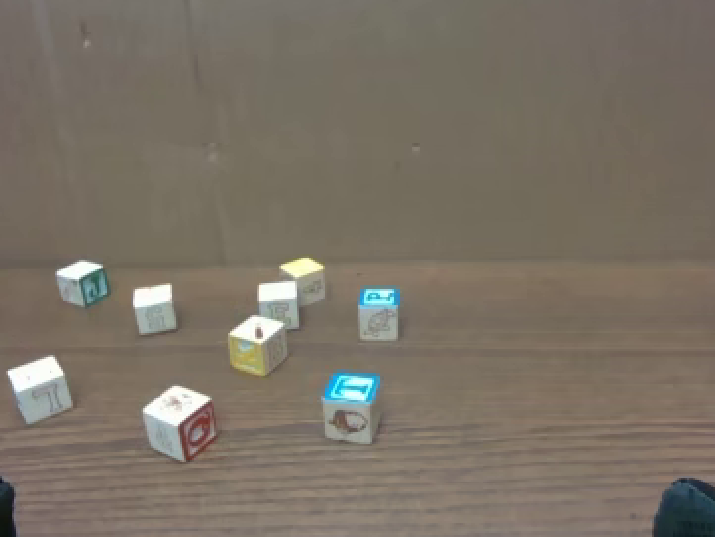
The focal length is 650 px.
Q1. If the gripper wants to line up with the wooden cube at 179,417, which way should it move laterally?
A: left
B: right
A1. A: left

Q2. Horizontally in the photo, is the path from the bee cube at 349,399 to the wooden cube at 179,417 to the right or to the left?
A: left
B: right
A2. A: left

